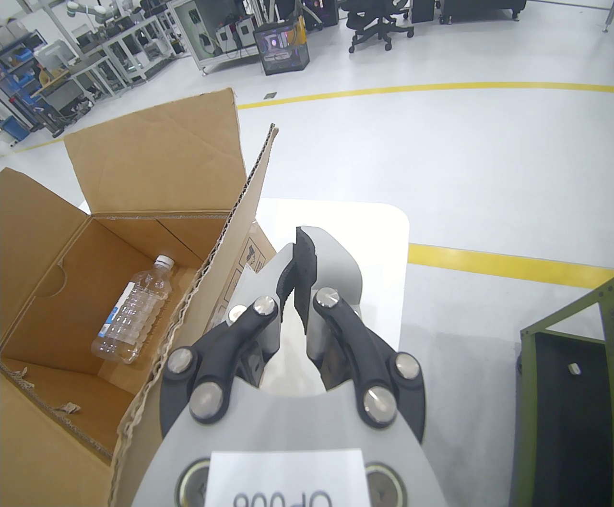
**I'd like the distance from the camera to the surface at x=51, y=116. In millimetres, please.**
Maybe 3610 millimetres.

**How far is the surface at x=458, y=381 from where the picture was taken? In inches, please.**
Depth: 27.8 inches.

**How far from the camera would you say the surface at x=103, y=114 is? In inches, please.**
Approximately 135.6 inches.

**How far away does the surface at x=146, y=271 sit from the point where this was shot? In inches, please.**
Its depth is about 16.6 inches.

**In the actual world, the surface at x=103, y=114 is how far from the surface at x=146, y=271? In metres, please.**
~4.594 metres

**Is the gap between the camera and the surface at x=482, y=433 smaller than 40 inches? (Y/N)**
Y.

